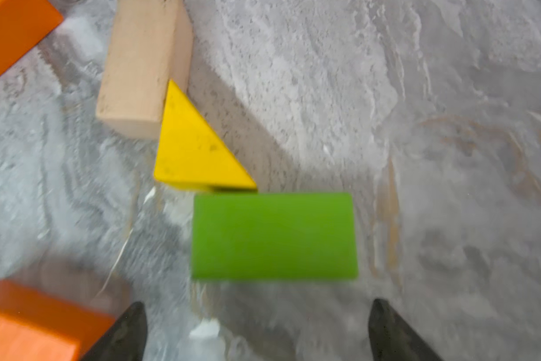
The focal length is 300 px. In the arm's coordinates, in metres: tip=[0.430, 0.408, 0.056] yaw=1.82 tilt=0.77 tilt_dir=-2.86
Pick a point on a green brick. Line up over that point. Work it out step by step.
Green brick: at (273, 235)
Where the gripper would land: (264, 300)
Offset right in the image ~ 0.003 m
Offset up in the image ~ 0.025 m
Image right, in the arm's axes = (cos(yaw), sin(yaw)) = (cos(1.82), sin(1.82)) = (-0.247, 0.969)
Image up, in the arm's axes = (-sin(yaw), cos(yaw)) = (-0.969, -0.247)
Move = offset right * image right + offset up * image up = 0.003 * (-0.247, 0.969) + 0.025 * (-0.969, -0.247) = (-0.025, -0.003) m
New position = tip + move = (0.430, 0.408) + (-0.025, -0.003) = (0.405, 0.405) m
Length of the move = sqrt((-0.025)**2 + (-0.003)**2) = 0.025 m
Already lined up (within 0.02 m)? 0.025 >= 0.02, so no
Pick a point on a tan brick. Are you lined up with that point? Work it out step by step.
Tan brick: at (143, 62)
Where the gripper would land: (264, 300)
Offset right in the image ~ -0.053 m
Offset up in the image ~ 0.092 m
Image right, in the arm's axes = (cos(yaw), sin(yaw)) = (cos(1.82), sin(1.82)) = (-0.247, 0.969)
Image up, in the arm's axes = (-sin(yaw), cos(yaw)) = (-0.969, -0.247)
Move = offset right * image right + offset up * image up = -0.053 * (-0.247, 0.969) + 0.092 * (-0.969, -0.247) = (-0.076, -0.074) m
New position = tip + move = (0.430, 0.408) + (-0.076, -0.074) = (0.354, 0.334) m
Length of the move = sqrt((-0.076)**2 + (-0.074)**2) = 0.106 m
Lined up (within 0.02 m)? 0.106 >= 0.02, so no
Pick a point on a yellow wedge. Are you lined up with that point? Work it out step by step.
Yellow wedge: at (191, 146)
Where the gripper would land: (264, 300)
Offset right in the image ~ -0.029 m
Offset up in the image ~ 0.057 m
Image right, in the arm's axes = (cos(yaw), sin(yaw)) = (cos(1.82), sin(1.82)) = (-0.247, 0.969)
Image up, in the arm's axes = (-sin(yaw), cos(yaw)) = (-0.969, -0.247)
Move = offset right * image right + offset up * image up = -0.029 * (-0.247, 0.969) + 0.057 * (-0.969, -0.247) = (-0.048, -0.042) m
New position = tip + move = (0.430, 0.408) + (-0.048, -0.042) = (0.382, 0.366) m
Length of the move = sqrt((-0.048)**2 + (-0.042)**2) = 0.064 m
Lined up (within 0.02 m)? 0.064 >= 0.02, so no
